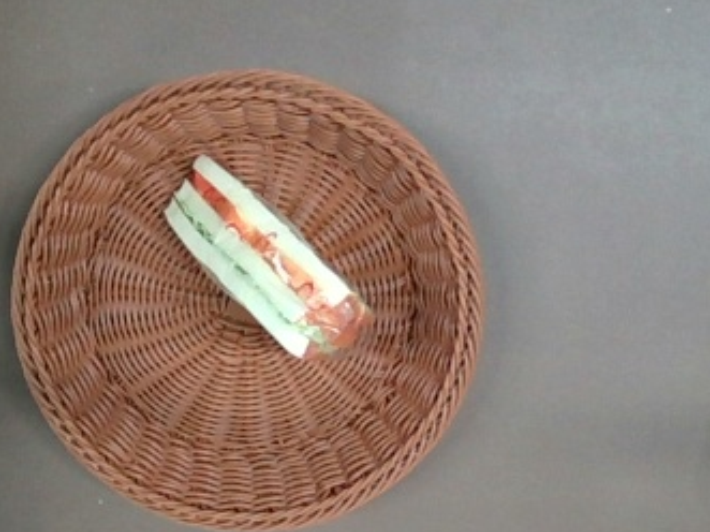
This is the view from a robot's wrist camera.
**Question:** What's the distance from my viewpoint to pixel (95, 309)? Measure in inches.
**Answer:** I'd say 21.7 in.

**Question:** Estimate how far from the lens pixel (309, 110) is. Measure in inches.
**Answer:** Close to 19.7 in.

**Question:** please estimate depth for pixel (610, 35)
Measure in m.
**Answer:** It's roughly 0.565 m from the lens.

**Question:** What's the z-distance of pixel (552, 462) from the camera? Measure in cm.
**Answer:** Pixel (552, 462) sits about 60.9 cm away.

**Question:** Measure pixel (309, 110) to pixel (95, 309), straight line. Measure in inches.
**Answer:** Roughly 7.8 in.

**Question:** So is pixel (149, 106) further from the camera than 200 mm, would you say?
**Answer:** yes

